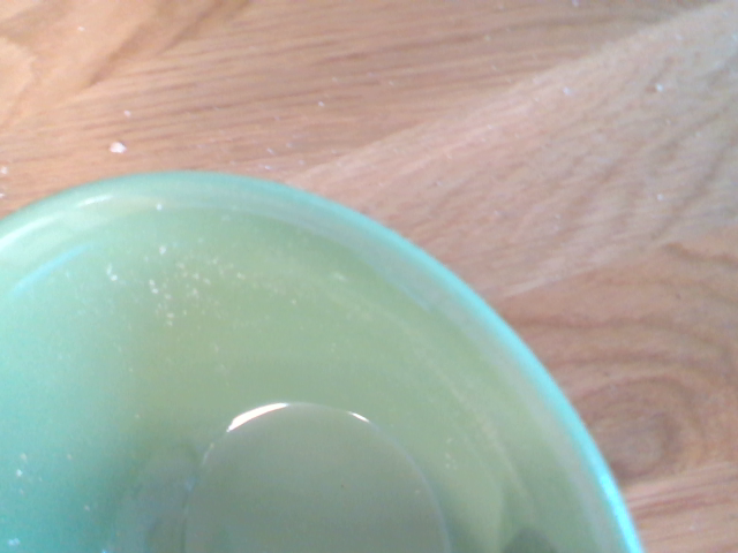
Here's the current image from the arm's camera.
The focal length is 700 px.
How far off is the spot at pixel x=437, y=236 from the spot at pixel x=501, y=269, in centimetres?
Just about 1.7 centimetres.
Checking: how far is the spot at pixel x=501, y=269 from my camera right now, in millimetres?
About 167 millimetres.
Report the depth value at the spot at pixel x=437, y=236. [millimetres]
171 millimetres, roughly.
